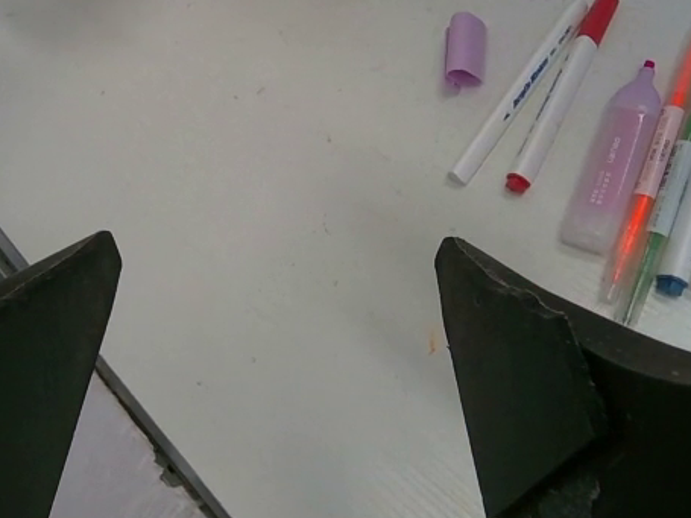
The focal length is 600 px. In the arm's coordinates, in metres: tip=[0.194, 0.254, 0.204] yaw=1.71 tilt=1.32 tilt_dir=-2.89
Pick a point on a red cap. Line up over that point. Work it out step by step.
Red cap: pixel (596, 23)
Going straight down, the gripper lands at: (435, 349)
Offset right in the picture ≈ 0.105 m
Offset up in the picture ≈ 0.164 m
Picture right, in the arm's axes = (cos(yaw), sin(yaw)) = (cos(1.71), sin(1.71)) = (-0.139, 0.990)
Picture up, in the arm's axes = (-sin(yaw), cos(yaw)) = (-0.990, -0.139)
Move = offset right × picture right + offset up × picture up = 0.105 × (-0.139, 0.990) + 0.164 × (-0.990, -0.139) = (-0.177, 0.081) m
New position = tip + move = (0.194, 0.254) + (-0.177, 0.081) = (0.017, 0.335) m
Length of the move = √((-0.177)² + 0.081²) = 0.195 m
Already lined up (within 0.02 m)? 0.195 ≥ 0.02, so no
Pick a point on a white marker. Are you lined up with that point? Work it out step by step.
White marker: pixel (565, 28)
Going straight down, the gripper lands at: (435, 349)
Offset right in the picture ≈ 0.089 m
Offset up in the picture ≈ 0.166 m
Picture right, in the arm's axes = (cos(yaw), sin(yaw)) = (cos(1.71), sin(1.71)) = (-0.139, 0.990)
Picture up, in the arm's axes = (-sin(yaw), cos(yaw)) = (-0.990, -0.139)
Move = offset right × picture right + offset up × picture up = 0.089 × (-0.139, 0.990) + 0.166 × (-0.990, -0.139) = (-0.177, 0.065) m
New position = tip + move = (0.194, 0.254) + (-0.177, 0.065) = (0.017, 0.319) m
Length of the move = √((-0.177)² + 0.065²) = 0.189 m
Lined up (within 0.02 m)? 0.189 ≥ 0.02, so no
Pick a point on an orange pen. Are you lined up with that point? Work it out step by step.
Orange pen: pixel (626, 255)
Going straight down, the gripper lands at: (435, 349)
Offset right in the picture ≈ 0.095 m
Offset up in the picture ≈ 0.037 m
Picture right, in the arm's axes = (cos(yaw), sin(yaw)) = (cos(1.71), sin(1.71)) = (-0.139, 0.990)
Picture up, in the arm's axes = (-sin(yaw), cos(yaw)) = (-0.990, -0.139)
Move = offset right × picture right + offset up × picture up = 0.095 × (-0.139, 0.990) + 0.037 × (-0.990, -0.139) = (-0.050, 0.089) m
New position = tip + move = (0.194, 0.254) + (-0.050, 0.089) = (0.144, 0.343) m
Length of the move = √((-0.050)² + 0.089²) = 0.102 m
Lined up (within 0.02 m)? 0.102 ≥ 0.02, so no
